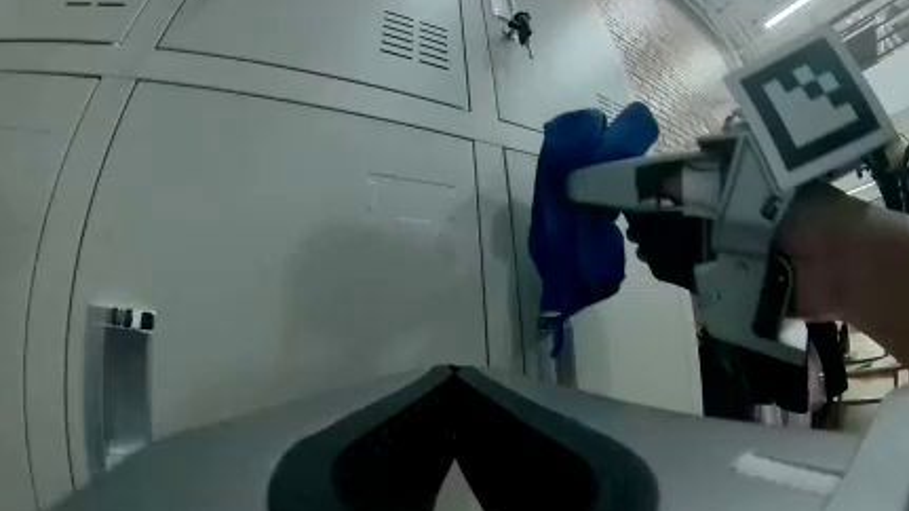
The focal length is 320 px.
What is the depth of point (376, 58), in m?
0.25
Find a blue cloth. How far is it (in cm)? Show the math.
Pixel: (578, 231)
Opposite edges: (531, 213), (624, 235)
Size in the image = sqrt((624 - 531)^2 + (235 - 213)^2) = 96 px
True size ≈ 7.0 cm
Depth = focal length * true size / size in the image = 320 * 7.0 / 96 = 23.3 cm
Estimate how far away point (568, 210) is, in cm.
22.2
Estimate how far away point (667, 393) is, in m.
0.28
